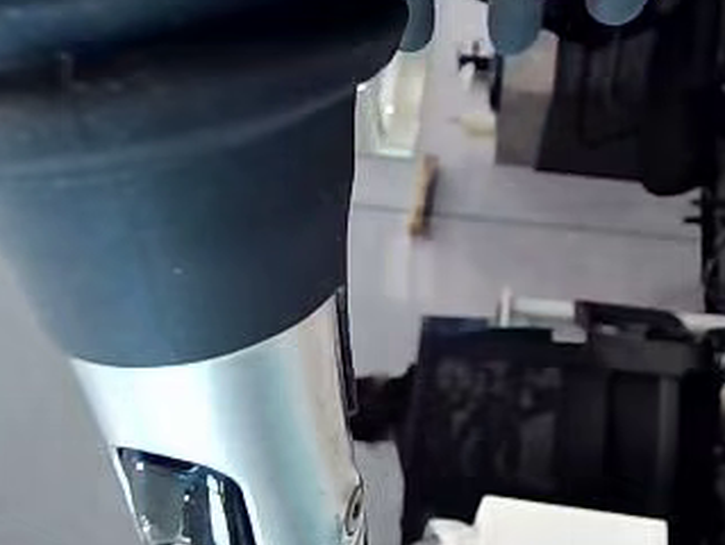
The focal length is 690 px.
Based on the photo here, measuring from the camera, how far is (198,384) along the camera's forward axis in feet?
0.246

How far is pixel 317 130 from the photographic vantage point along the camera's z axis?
0.064 metres

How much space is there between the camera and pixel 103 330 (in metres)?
0.069

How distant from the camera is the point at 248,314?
0.234ft

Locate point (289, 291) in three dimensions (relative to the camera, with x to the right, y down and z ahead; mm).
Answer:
(-8, 2, 73)

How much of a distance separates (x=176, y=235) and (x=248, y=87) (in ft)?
0.051

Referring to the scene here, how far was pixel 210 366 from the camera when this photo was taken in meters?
0.074

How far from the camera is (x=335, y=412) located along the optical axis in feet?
0.294

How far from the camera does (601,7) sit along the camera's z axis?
180 millimetres

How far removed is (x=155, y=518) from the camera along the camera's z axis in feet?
0.292

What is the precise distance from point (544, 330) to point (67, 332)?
1196mm

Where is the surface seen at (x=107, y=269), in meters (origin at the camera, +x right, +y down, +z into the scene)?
(-0.023, -0.001, 0.064)

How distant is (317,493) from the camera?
0.091m

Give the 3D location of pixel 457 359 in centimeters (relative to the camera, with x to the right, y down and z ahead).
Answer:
(17.6, 15.8, 128.6)

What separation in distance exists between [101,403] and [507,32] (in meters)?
0.159

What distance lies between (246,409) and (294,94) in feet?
0.123
